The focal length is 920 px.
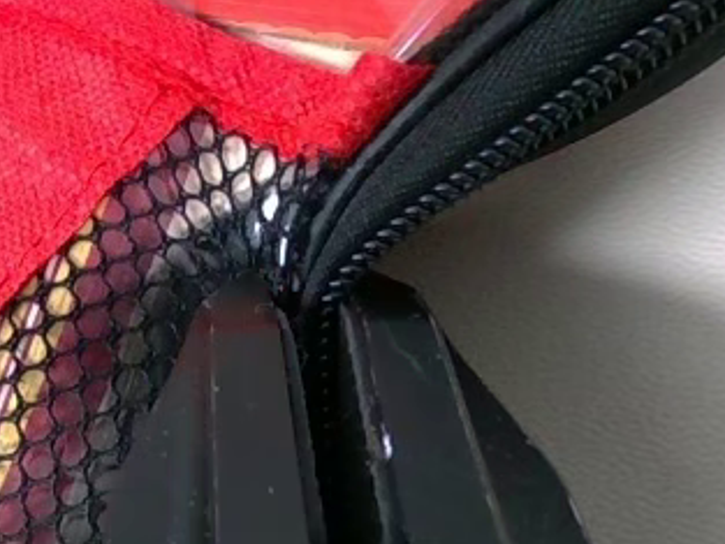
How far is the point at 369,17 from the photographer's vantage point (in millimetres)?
100

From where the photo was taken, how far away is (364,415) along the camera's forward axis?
0.07 meters

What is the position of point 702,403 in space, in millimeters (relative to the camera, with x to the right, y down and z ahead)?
(36, 14, 108)

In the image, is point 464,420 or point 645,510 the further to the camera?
point 645,510

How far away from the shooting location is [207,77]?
0.319ft

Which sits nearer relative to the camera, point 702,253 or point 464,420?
point 464,420

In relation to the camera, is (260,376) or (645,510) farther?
(645,510)

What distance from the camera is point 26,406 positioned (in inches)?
3.80

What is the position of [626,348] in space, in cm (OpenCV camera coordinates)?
(2.9, 0.8, 11.0)

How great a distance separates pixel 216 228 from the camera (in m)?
0.09

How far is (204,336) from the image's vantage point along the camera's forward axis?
0.07 metres

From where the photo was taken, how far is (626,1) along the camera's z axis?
7.3 centimetres

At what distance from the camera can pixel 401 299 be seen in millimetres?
84

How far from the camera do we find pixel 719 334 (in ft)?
0.36

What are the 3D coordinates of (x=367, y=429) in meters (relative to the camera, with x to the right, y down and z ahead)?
(0.000, 0.012, 0.072)

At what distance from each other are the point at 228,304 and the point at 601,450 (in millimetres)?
50

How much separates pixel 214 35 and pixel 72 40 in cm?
2.0

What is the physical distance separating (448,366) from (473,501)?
0.040 feet

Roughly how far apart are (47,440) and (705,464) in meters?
0.07

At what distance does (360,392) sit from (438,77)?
0.03m

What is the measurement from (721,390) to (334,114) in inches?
2.08
